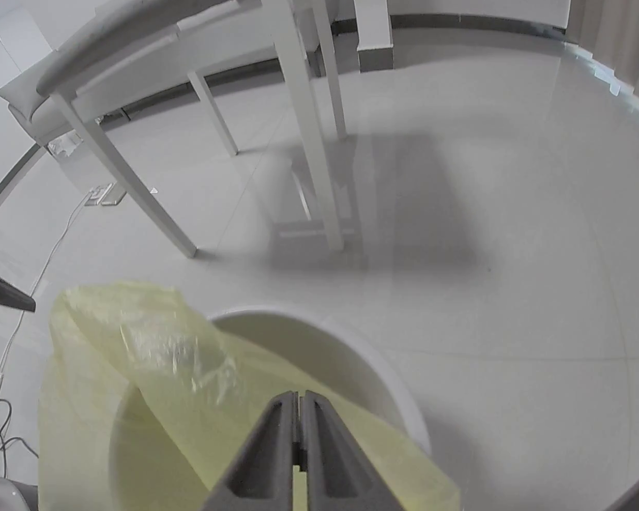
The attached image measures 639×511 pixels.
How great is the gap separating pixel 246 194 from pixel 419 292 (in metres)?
0.464

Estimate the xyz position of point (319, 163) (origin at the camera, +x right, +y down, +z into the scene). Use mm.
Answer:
(1, -121, 344)

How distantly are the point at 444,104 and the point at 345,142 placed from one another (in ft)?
1.185

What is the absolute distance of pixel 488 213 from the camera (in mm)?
485

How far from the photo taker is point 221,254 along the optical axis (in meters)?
0.554

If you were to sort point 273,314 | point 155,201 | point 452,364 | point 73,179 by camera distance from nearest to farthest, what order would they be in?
point 273,314 → point 452,364 → point 155,201 → point 73,179

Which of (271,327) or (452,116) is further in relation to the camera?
(452,116)

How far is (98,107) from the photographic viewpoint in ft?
0.878

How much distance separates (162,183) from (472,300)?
913 millimetres

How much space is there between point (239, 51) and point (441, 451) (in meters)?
0.536

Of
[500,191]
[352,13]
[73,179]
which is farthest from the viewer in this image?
[352,13]

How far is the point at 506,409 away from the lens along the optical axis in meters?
0.301

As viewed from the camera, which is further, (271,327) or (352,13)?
(352,13)

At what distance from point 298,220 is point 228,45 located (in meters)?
0.373

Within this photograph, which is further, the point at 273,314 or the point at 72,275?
the point at 72,275

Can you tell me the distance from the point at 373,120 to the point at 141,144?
104.4cm

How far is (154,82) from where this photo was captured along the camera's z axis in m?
0.250

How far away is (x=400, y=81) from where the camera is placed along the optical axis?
0.859 metres

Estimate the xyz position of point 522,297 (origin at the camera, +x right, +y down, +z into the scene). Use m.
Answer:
(0.335, 0.068, 0.382)

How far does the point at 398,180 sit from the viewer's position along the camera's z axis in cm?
57.6

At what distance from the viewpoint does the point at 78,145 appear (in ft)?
4.676

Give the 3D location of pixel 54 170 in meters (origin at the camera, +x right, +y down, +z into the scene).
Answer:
(-1.847, -0.609, 1.307)

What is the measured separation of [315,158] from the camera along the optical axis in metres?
0.337
